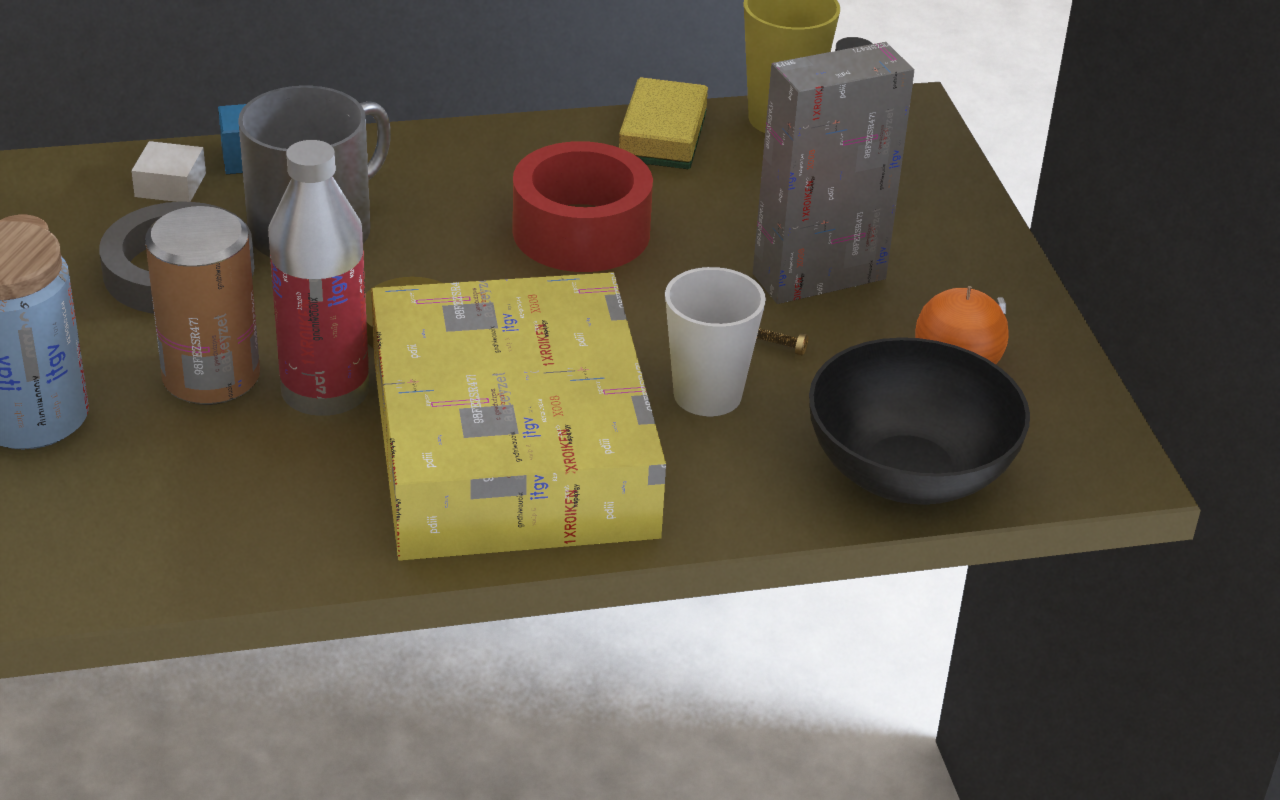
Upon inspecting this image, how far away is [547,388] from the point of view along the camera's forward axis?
139.9cm

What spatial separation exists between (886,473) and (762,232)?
280 millimetres

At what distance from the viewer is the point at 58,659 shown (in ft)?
4.288

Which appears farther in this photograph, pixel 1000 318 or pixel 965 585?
pixel 965 585

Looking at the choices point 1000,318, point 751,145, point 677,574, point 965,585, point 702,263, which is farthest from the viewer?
point 965,585

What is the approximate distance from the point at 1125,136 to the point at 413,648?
1.097 meters

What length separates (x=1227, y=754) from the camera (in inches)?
66.37

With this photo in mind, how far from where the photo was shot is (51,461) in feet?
4.660

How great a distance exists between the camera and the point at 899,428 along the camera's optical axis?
4.839 ft

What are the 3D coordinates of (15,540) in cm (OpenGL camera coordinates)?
(-39.0, -8.8, -136.1)

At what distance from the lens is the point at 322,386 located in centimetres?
145.2

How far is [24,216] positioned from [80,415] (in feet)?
0.549

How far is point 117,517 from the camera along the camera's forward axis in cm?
138.1

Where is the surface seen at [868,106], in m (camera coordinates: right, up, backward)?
(0.158, 0.203, -1.509)

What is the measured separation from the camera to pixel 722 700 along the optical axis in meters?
2.448

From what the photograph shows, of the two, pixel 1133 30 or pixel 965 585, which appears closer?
pixel 1133 30

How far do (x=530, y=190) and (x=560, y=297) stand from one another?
15.7 centimetres
